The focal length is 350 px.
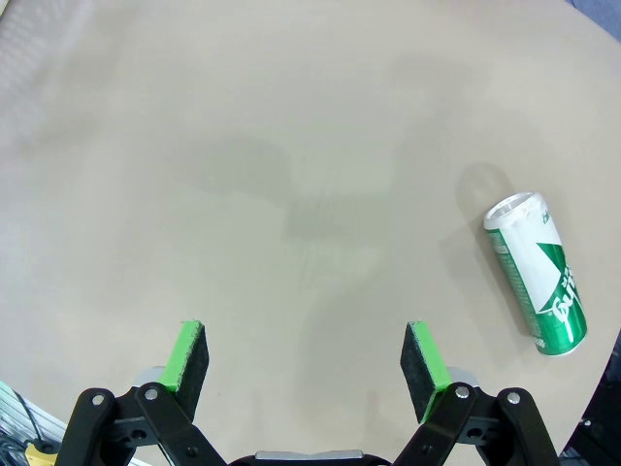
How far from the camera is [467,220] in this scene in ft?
0.863

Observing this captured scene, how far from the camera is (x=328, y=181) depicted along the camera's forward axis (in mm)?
261

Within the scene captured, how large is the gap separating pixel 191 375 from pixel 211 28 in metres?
0.267

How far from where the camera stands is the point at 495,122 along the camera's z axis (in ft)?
0.835

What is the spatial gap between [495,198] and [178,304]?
10.83 inches

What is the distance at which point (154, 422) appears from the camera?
7.5 cm

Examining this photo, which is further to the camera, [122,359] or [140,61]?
[122,359]

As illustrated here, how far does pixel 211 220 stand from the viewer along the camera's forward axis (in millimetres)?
264

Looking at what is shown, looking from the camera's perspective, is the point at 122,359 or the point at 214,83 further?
the point at 122,359

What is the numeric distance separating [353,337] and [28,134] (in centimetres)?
36.4

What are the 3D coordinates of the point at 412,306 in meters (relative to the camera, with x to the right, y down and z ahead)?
(0.081, 0.053, 0.270)

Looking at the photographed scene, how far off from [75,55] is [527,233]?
0.425 metres

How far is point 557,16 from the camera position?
24.1 centimetres

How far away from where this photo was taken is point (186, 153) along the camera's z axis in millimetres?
259

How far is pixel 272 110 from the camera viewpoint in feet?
0.838

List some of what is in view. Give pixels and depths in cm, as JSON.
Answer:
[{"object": "can", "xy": [539, 275], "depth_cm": 23.0}]

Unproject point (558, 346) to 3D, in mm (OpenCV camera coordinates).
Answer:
(211, 91, 238)
